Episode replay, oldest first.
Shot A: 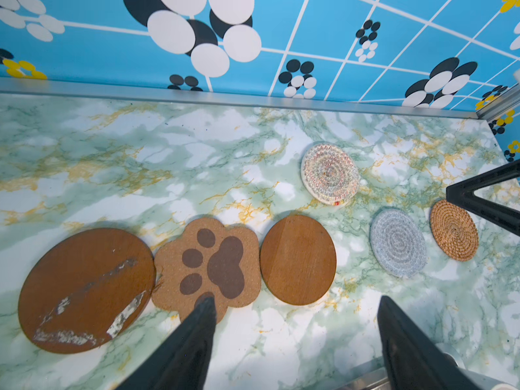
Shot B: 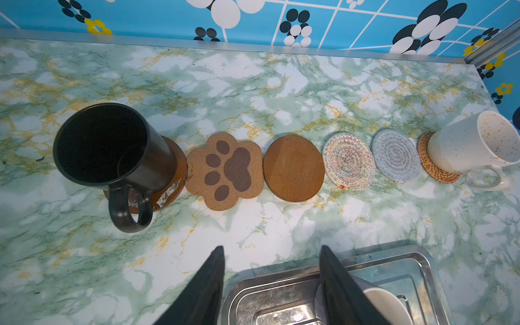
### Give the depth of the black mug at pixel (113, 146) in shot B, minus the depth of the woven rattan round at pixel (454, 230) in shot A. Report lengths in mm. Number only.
-176

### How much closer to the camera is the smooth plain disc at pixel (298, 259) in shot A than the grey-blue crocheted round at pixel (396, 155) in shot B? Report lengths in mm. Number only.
63

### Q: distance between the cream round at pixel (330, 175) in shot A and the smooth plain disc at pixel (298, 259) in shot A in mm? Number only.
142

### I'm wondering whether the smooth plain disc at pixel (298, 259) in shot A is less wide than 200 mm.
Yes.

